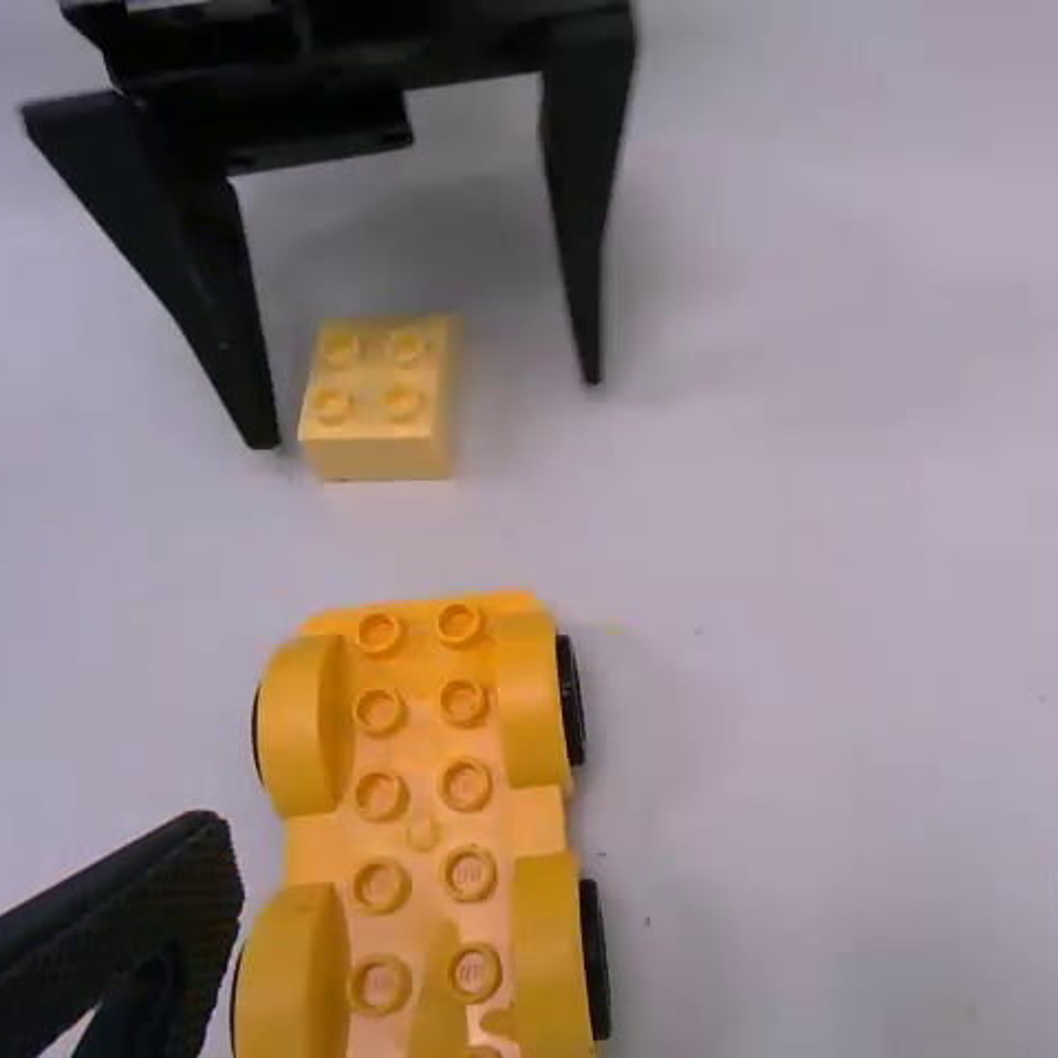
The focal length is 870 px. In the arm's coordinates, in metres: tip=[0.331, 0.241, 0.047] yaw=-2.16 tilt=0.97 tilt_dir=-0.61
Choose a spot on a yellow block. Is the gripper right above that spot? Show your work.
Yellow block: pixel (373, 419)
Where the gripper would land: (642, 931)
Offset right in the picture ≈ -0.063 m
Offset up in the picture ≈ 0.109 m
Picture right, in the arm's axes = (cos(yaw), sin(yaw)) = (cos(-2.16), sin(-2.16)) = (-0.556, -0.831)
Picture up, in the arm's axes = (-sin(yaw), cos(yaw)) = (0.831, -0.556)
Move = offset right × picture right + offset up × picture up = -0.063 × (-0.556, -0.831) + 0.109 × (0.831, -0.556) = (0.126, -0.008) m
New position = tip + move = (0.331, 0.241) + (0.126, -0.008) = (0.457, 0.233) m
Length of the move = √(0.126² + (-0.008)²) = 0.126 m
Lined up (within 0.02 m)? 0.126 ≥ 0.02, so no
